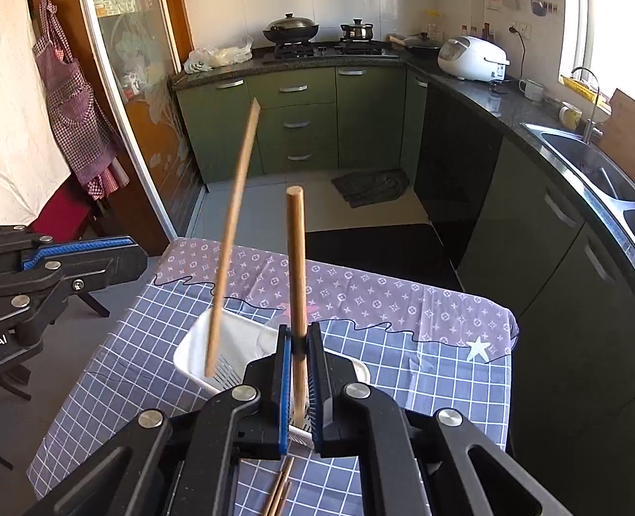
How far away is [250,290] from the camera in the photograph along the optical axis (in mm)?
437

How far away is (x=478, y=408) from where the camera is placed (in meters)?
0.30

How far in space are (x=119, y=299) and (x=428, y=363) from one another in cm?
150.6

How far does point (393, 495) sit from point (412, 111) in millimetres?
1689

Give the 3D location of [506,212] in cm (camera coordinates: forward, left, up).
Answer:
(79.6, -60.1, 14.4)

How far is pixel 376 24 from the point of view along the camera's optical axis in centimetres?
150.5

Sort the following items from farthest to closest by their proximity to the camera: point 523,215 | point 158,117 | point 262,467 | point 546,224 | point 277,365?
point 158,117, point 523,215, point 546,224, point 262,467, point 277,365

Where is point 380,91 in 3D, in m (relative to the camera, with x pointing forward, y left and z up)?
(1.428, -0.362, 0.911)

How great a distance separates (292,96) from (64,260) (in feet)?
5.21

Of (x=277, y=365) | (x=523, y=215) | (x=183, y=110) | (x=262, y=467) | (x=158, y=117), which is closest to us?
(x=277, y=365)

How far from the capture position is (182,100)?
1.34 metres

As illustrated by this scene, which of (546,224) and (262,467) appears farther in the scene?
(546,224)

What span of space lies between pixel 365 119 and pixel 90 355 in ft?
6.32

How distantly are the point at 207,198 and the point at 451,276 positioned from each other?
59.41 inches

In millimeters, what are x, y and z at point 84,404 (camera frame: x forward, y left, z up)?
(299, 340, -219)

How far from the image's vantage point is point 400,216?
1.61m

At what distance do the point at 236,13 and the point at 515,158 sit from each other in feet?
5.91

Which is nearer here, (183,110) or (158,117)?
(158,117)

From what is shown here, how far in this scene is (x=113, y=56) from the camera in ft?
2.46

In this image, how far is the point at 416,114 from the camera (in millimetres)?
1375

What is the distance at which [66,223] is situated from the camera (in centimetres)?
98.0

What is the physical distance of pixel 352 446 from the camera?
6.6 centimetres
